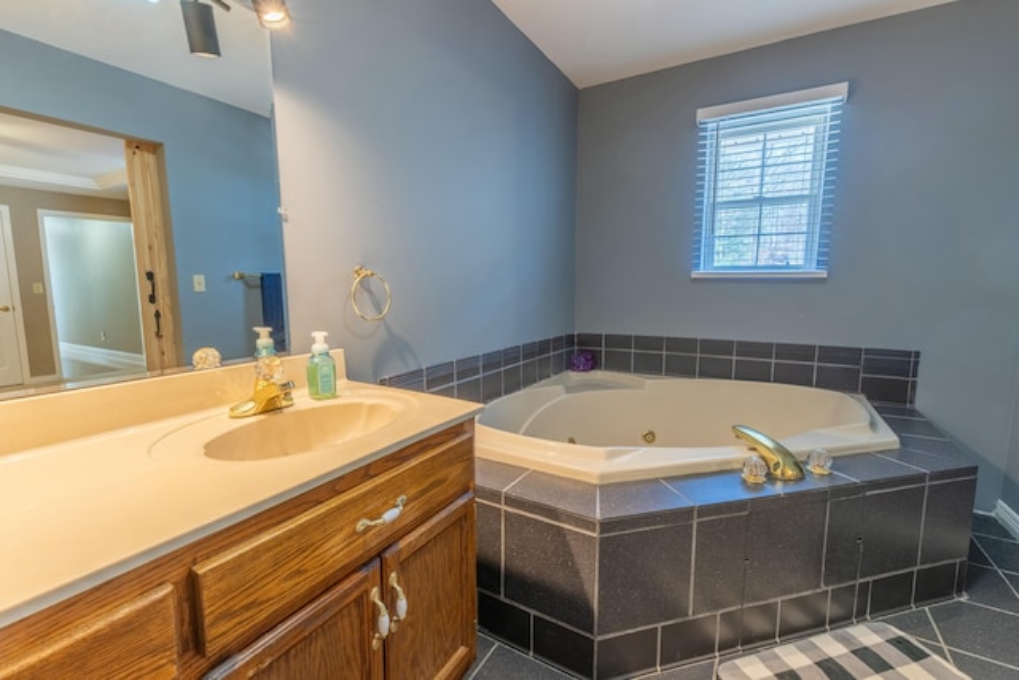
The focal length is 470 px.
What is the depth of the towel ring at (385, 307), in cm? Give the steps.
Endpoints: (368, 268), (368, 322)
Physical span ≈ 18.0 cm
Apparent span = 322 − 268 = 54 px
Depth = focal length × physical span / apparent span = 470 × 18.0 / 54 = 156.7 cm
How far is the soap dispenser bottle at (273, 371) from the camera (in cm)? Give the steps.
Endpoints: (254, 327), (288, 406)
Physical span ≈ 22.3 cm
Apparent span = √((288 − 254)² + (406 − 327)²) = 86 px
Depth = focal length × physical span / apparent span = 470 × 22.3 / 86 = 121.9 cm
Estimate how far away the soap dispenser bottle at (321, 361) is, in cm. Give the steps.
Endpoints: (319, 330), (323, 399)
Physical span ≈ 18.9 cm
Apparent span = √((323 − 319)² + (399 − 330)²) = 69 px
Depth = focal length × physical span / apparent span = 470 × 18.9 / 69 = 128.7 cm
